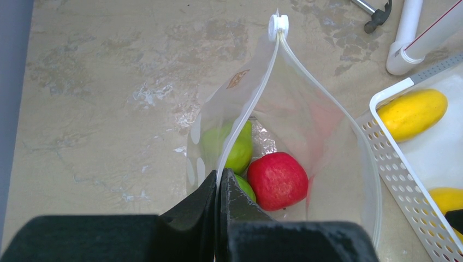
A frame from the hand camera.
> Could you tell me whether the red fruit near (x=277, y=176) would fit into a gap 4 inches wide?
Yes
> How distant is the yellow fruit near (x=412, y=113) from the red fruit near (x=277, y=176)?
7.4 inches
